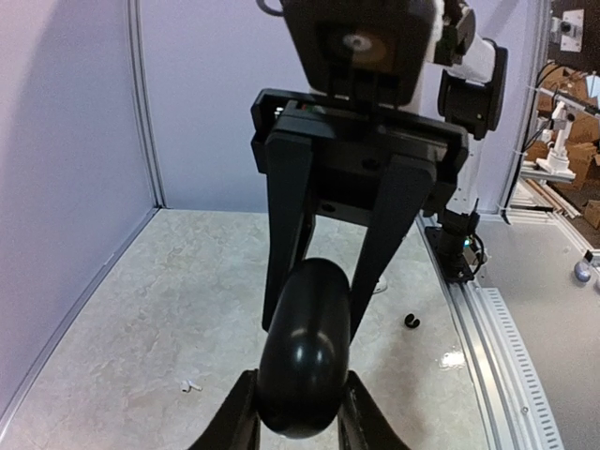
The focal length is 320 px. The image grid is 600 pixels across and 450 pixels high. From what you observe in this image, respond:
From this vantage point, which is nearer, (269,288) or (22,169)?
(269,288)

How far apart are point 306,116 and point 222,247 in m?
0.604

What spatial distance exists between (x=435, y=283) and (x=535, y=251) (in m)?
0.349

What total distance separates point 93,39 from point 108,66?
0.081 m

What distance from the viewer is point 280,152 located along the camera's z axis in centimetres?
12.8

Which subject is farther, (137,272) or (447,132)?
(137,272)

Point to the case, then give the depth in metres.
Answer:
[305,353], 0.078 metres

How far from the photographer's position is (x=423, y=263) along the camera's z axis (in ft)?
2.126

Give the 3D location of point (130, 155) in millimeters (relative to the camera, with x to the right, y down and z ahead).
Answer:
(-438, -173, 751)

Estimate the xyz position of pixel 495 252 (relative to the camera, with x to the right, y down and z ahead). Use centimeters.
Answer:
(47.9, 7.7, 67.0)

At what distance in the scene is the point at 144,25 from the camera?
65.1 centimetres

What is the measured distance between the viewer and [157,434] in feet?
1.097

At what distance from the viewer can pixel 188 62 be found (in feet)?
2.295

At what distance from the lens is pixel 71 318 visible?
0.499 metres

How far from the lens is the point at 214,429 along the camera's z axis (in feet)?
0.198

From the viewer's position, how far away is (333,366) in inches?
3.10

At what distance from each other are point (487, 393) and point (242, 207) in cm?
74.9

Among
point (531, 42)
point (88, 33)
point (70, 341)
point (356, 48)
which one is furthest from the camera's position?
point (531, 42)
